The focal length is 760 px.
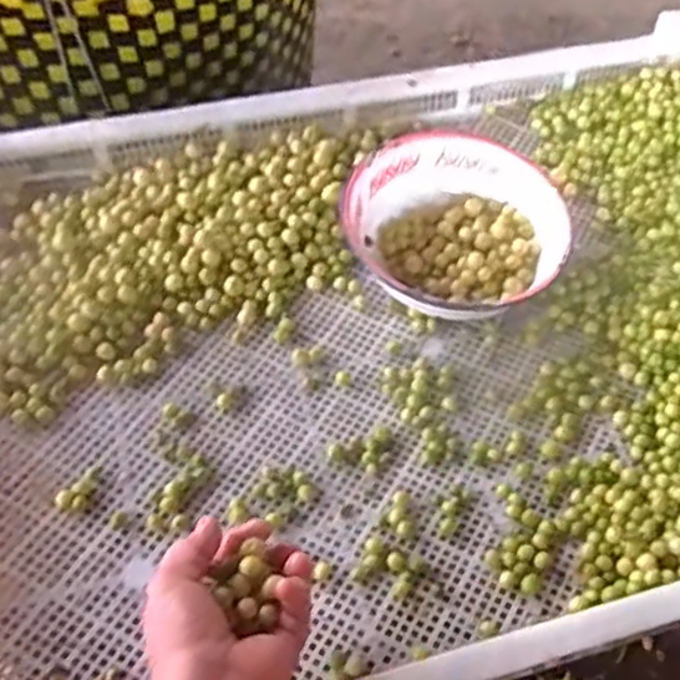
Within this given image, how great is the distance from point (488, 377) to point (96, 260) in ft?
1.175

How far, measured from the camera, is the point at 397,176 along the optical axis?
72.2 cm

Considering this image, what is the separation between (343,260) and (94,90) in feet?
1.275

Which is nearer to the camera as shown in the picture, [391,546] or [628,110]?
[391,546]

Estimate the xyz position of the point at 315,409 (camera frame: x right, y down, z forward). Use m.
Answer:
(-0.018, 0.059, 0.640)

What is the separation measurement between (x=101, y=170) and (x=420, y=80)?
32.4 cm

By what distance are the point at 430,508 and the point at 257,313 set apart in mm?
242

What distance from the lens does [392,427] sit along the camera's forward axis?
2.027 feet

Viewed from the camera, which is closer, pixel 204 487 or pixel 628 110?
pixel 204 487

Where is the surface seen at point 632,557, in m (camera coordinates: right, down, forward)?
(0.210, 0.155, 0.512)

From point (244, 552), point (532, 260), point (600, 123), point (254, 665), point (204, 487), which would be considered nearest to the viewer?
point (254, 665)

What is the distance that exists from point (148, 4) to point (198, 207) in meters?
0.255

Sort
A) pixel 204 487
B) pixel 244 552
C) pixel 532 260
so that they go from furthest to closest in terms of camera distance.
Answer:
pixel 532 260, pixel 204 487, pixel 244 552

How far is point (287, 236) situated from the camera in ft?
2.407

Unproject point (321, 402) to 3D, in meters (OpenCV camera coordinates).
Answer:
(-0.013, 0.054, 0.643)

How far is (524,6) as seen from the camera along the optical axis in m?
1.538

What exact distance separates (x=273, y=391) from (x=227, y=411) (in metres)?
0.042

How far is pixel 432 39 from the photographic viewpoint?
1477mm

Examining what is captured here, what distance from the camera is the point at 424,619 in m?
0.513

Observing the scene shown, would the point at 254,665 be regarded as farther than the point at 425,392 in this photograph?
No

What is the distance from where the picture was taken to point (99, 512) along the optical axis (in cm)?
58.7

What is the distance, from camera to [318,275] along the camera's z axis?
723mm

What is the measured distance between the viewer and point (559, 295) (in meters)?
0.685
